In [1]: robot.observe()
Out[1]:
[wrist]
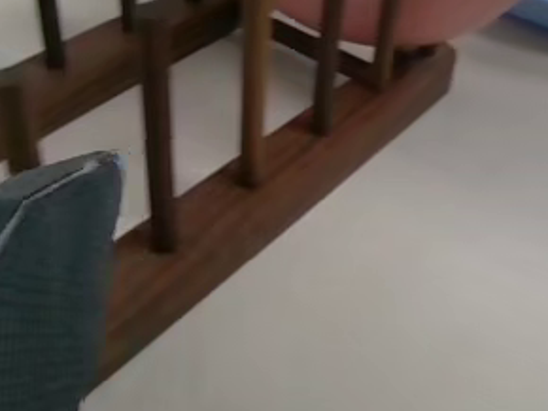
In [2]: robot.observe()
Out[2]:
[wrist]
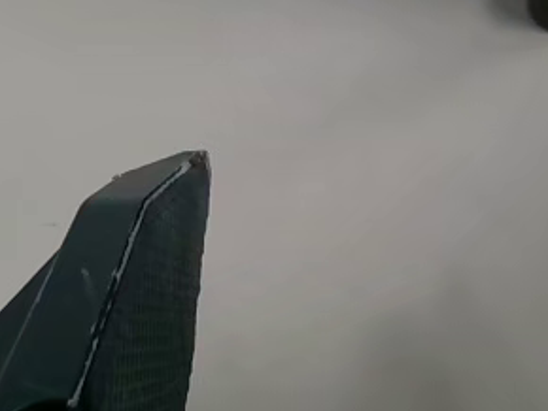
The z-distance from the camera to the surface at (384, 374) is 12.2 cm.
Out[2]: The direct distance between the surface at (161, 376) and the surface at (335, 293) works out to 6.0 cm.
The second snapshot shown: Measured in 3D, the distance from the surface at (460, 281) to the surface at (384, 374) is 2.2 cm.
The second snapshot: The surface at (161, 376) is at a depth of 8.0 cm.
